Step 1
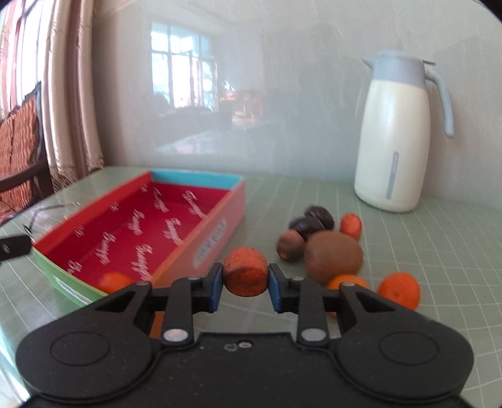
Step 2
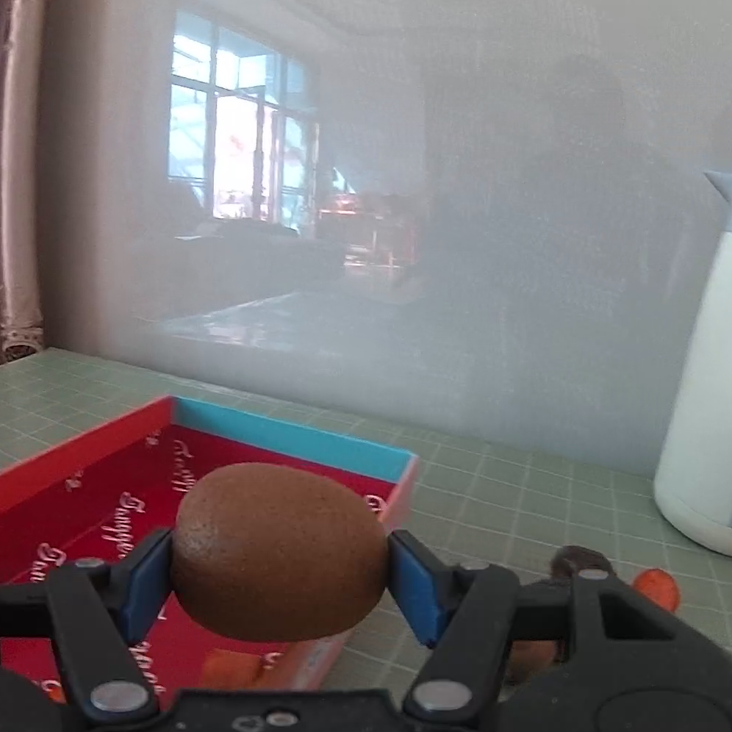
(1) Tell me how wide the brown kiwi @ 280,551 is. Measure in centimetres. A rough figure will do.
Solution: 5 centimetres.
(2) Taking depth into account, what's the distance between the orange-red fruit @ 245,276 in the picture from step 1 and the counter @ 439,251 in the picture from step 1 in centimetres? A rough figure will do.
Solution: 29 centimetres.
